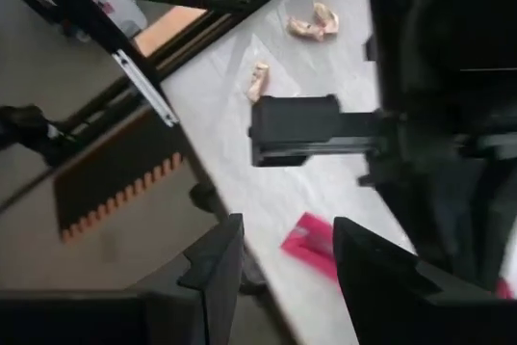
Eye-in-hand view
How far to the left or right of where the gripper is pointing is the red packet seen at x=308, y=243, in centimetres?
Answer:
4.9cm to the right
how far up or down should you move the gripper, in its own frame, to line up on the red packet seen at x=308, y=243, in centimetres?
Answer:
16.7cm down
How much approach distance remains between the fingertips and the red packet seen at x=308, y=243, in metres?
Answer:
0.246m
